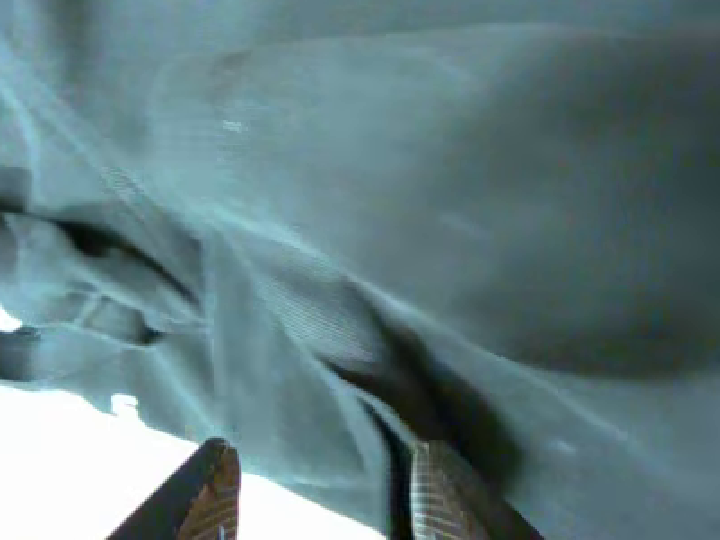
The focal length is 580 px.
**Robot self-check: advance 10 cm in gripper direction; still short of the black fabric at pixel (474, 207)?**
No.

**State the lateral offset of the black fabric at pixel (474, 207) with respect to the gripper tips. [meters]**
right by 0.037

